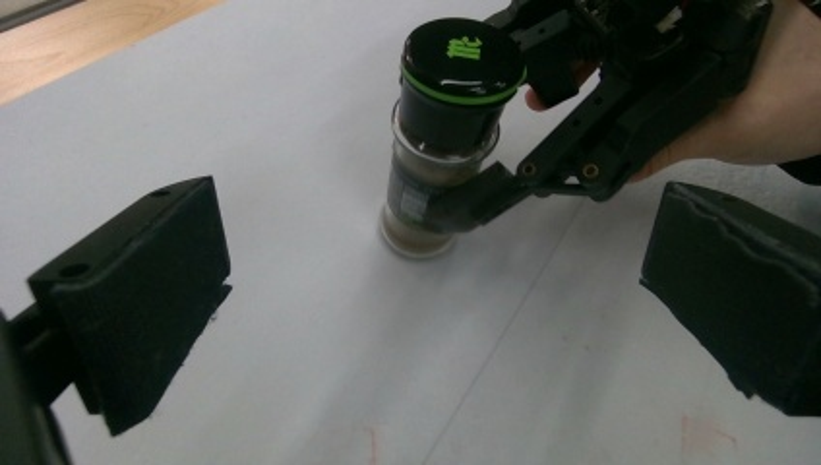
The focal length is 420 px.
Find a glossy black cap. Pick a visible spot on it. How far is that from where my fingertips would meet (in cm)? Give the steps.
Where the fingertips would meet: at (429, 214), depth ≈ 10.8 cm
Glossy black cap: at (463, 64), depth ≈ 13.2 cm
Ahead = object depth - fingertip depth = 13.2 - 10.8 = 2.4 cm
Right of the fingertips ≈ 1.2 cm
Down from the fingertips ≈ -4.8 cm
Straight-line distance = √(ahead² + right² + down²) = √(2.4² + 1.2² + (-4.8)²) = 5.5 cm
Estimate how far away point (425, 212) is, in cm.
18.1
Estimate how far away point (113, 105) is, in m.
0.248
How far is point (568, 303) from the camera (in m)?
0.214
